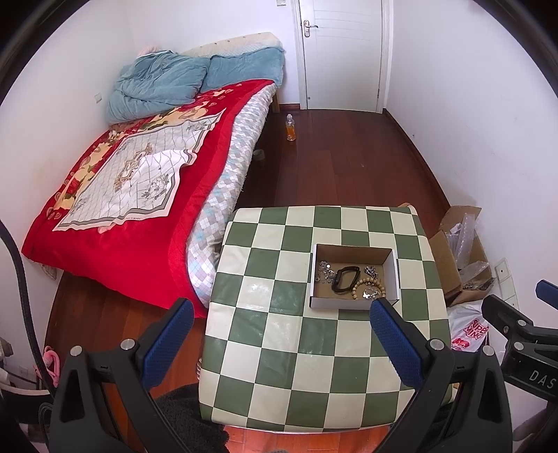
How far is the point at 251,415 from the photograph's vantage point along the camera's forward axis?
30.0cm

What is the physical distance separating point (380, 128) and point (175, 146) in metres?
1.744

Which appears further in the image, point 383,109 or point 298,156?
point 383,109

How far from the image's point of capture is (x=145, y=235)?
0.508 m

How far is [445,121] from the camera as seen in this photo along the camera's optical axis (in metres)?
0.875

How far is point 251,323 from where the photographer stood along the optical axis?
1.366 ft

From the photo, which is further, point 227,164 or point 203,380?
point 227,164

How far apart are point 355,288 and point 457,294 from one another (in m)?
0.616

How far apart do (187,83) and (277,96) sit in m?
0.943

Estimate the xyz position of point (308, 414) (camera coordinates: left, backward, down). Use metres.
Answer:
(-0.052, -0.295, 0.332)

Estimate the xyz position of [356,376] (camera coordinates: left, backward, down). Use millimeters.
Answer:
(-147, -329, 269)

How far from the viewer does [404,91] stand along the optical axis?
1.284 meters

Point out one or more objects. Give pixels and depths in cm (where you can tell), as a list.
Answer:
- orange drink bottle (291, 127): 149.9 cm
- red quilt (145, 255): 49.1 cm
- green-and-cream checkered table (279, 352): 37.7 cm
- shallow cardboard box (352, 302): 37.1 cm
- wooden bead bracelet (367, 288)
- white door (339, 52)

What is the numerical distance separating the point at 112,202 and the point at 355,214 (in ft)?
2.918

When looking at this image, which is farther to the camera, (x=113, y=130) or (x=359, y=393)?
(x=113, y=130)

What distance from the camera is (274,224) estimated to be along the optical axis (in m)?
0.561

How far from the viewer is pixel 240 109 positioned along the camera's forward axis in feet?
3.267

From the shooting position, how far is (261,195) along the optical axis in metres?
1.242
